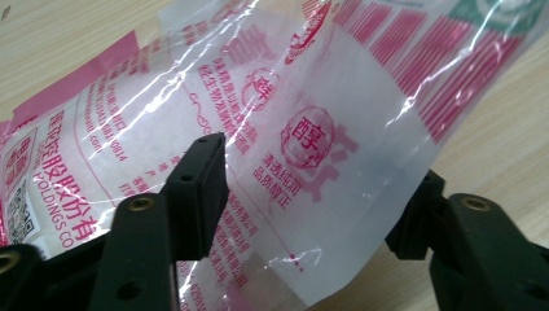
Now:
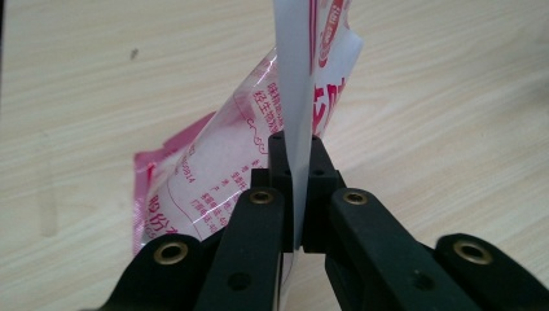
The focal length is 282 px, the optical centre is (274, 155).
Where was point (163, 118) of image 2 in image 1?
[32, 84]
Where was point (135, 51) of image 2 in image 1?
[7, 8]
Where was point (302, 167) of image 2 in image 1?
moved
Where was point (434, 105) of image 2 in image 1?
out of view
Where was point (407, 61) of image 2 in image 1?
out of view
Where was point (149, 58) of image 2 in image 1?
[22, 14]
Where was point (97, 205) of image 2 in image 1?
out of view
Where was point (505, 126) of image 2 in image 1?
out of view
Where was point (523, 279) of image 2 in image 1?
on the gripper
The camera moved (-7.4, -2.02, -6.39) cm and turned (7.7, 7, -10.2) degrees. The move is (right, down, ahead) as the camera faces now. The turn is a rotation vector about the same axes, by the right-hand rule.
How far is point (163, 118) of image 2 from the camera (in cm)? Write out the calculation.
In image 1: (32, 84)
Lens distortion: small
With the camera's turn undone = (32, 84) rotated by (-7.7, -7, 10.2) degrees = (-9, 69)
Parallax in x = -9 - 163 = -172 px
Pixels from centre = -9 - 274 = -283 px
Depth = (focal length · move right - pixels from centre · move ahead) / parallax = (282 · (-7.4) - (-283) · (-6.39)) / (-172) = (-2086.8 - 1808.37) / (-172) = -3895.17 / (-172) = 22.6 cm
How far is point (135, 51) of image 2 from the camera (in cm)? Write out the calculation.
In image 1: (7, 8)
Lens distortion: small
With the camera's turn undone = (7, 8) rotated by (-7.7, -7, 10.2) degrees = (-12, -11)
Parallax in x = -12 - 135 = -147 px
Pixels from centre = -12 - 274 = -286 px
Depth = (focal length · move right - pixels from centre · move ahead) / parallax = (282 · (-7.4) - (-286) · (-6.39)) / (-147) = (-2086.8 - 1827.54) / (-147) = -3914.34 / (-147) = 26.6 cm
